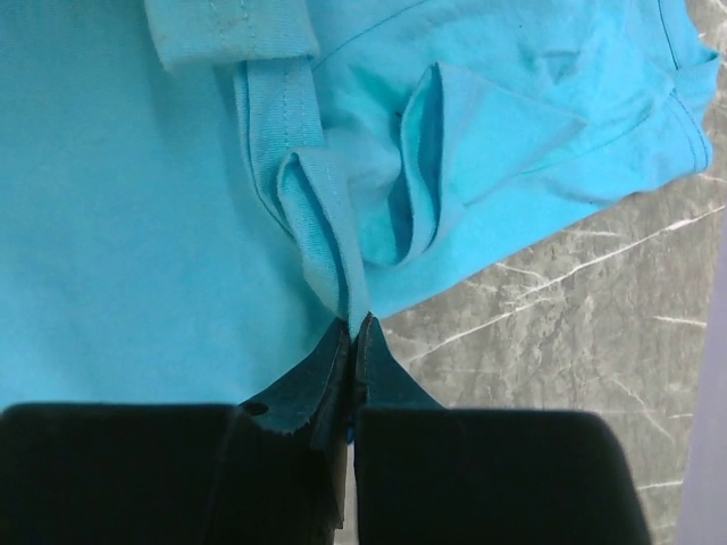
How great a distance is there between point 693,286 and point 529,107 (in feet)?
0.73

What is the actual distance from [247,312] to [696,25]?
30.6 centimetres

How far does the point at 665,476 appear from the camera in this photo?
0.37 meters

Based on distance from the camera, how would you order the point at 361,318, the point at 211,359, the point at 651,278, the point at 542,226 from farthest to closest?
the point at 651,278 > the point at 542,226 > the point at 211,359 > the point at 361,318

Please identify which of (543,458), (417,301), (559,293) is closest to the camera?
(543,458)

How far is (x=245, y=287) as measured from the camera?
18.4 cm

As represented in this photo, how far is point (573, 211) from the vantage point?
25.1 centimetres

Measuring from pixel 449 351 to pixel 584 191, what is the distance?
0.12m

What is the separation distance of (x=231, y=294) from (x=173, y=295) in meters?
0.02

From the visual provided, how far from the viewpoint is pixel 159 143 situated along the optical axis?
164 mm

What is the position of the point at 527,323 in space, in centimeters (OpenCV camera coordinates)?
(9.4, 3.2, 26.9)

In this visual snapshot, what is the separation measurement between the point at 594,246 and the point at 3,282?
295 millimetres

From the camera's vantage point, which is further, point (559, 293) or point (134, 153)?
point (559, 293)

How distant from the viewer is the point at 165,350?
180mm

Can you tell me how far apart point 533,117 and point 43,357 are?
227 mm

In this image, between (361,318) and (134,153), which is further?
(134,153)

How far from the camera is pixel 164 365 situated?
0.594 feet

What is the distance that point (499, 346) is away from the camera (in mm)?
264

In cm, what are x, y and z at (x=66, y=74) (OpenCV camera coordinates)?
(-10.4, -6.6, 15.0)

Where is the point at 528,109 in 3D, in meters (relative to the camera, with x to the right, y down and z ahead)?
(0.071, -0.073, 0.203)

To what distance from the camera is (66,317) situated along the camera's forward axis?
0.548ft

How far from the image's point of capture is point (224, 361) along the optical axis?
0.616 feet

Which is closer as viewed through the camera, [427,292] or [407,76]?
[407,76]
